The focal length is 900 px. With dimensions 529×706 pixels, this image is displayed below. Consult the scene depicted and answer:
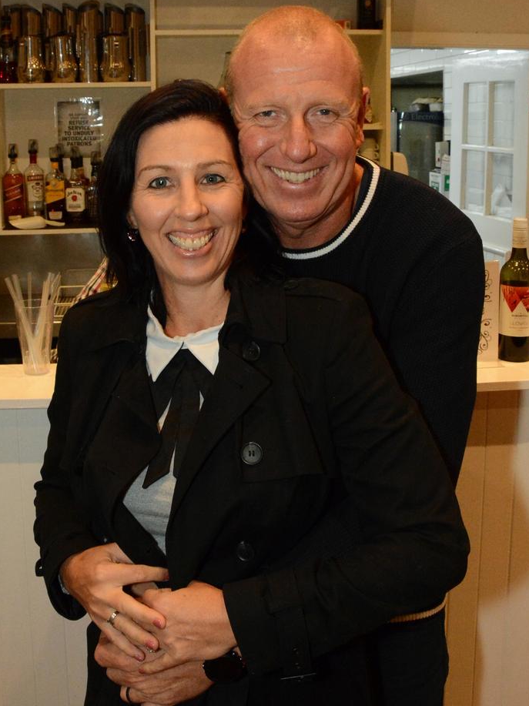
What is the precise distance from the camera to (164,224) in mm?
1191

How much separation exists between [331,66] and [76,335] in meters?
0.54

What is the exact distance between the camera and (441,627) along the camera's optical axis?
1.53 m

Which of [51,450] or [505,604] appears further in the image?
[505,604]

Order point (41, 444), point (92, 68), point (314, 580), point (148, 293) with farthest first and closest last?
point (92, 68)
point (41, 444)
point (148, 293)
point (314, 580)

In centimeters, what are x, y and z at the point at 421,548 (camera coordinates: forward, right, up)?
(107, 19, -23)

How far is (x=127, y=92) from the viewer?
451cm

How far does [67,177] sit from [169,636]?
3.62 m

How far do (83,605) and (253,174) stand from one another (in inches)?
25.3

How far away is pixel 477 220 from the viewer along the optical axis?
5422mm

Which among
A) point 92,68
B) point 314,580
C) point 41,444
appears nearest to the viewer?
point 314,580

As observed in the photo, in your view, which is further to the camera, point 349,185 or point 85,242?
point 85,242

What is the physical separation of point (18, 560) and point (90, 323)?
2.82ft

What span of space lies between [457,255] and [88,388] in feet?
1.92

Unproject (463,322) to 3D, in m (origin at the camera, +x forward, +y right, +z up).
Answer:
(1.34, 0.30, 0.04)

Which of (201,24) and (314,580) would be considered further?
(201,24)

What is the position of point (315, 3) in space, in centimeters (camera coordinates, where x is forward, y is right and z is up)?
(452, 26, 176)

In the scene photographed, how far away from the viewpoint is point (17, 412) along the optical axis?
190cm

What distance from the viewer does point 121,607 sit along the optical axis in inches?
45.1

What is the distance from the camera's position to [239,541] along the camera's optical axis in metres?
1.17

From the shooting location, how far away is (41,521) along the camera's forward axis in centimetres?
132

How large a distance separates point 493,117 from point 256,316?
172 inches

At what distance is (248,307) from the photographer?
3.88 feet
